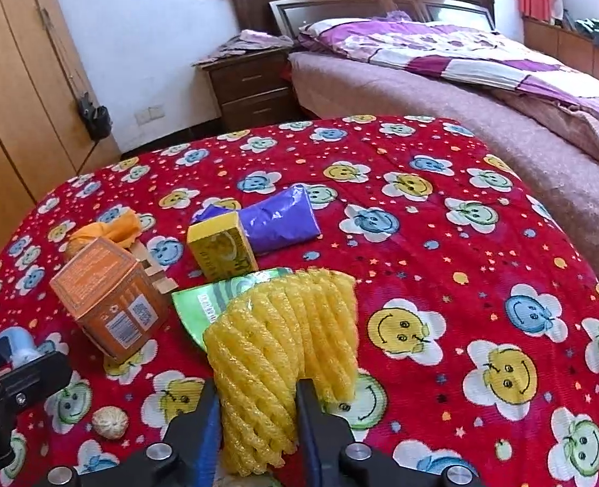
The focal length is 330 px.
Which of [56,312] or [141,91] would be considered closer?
[56,312]

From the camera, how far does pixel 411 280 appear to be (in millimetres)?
170

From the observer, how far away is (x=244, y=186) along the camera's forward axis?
27.6 centimetres

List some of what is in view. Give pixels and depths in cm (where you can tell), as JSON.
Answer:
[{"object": "yellow foam fruit net", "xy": [286, 343]}, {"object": "purple wrapper", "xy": [281, 219], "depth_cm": 20.2}, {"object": "orange carton", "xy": [113, 305], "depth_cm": 14.0}, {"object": "small yellow box", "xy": [221, 251], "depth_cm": 16.5}]

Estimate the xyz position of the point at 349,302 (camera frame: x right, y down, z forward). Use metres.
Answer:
(0.019, 0.021, 0.120)

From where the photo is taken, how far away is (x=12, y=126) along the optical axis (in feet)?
2.186

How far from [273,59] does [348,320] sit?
1.734 m

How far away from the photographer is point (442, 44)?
53.75 inches

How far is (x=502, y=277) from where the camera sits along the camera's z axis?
0.528ft

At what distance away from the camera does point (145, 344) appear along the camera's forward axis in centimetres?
16.2

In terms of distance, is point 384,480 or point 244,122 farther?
point 244,122

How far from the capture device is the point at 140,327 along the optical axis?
0.155m

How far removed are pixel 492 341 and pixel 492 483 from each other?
65 mm

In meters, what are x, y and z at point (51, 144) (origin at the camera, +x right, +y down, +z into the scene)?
(-0.852, -0.401, 0.911)

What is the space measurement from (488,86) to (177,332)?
1.003 metres

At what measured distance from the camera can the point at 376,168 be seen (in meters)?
0.269

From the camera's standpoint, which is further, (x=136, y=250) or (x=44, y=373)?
(x=136, y=250)

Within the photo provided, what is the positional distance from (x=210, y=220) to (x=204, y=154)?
20.5cm
